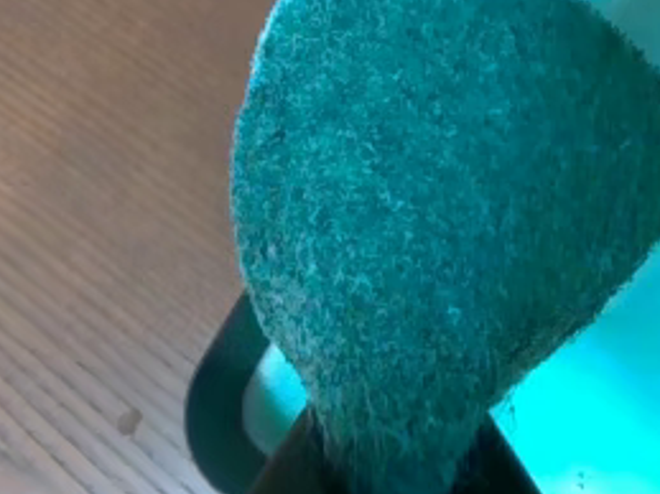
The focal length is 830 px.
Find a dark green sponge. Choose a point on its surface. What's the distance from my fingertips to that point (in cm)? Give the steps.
Where the fingertips would meet: at (385, 449), depth ≈ 9.5 cm
Dark green sponge: at (475, 154), depth ≈ 7.9 cm
Ahead = object depth - fingertip depth = 7.9 - 9.5 = -1.6 cm
Right of the fingertips ≈ 0.9 cm
Down from the fingertips ≈ -3.4 cm
Straight-line distance = sqrt(ahead^2 + right^2 + down^2) = sqrt((-1.6)^2 + 0.9^2 + (-3.4)^2) = 3.9 cm
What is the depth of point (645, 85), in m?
0.086
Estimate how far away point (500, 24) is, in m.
0.084
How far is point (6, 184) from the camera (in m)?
0.293
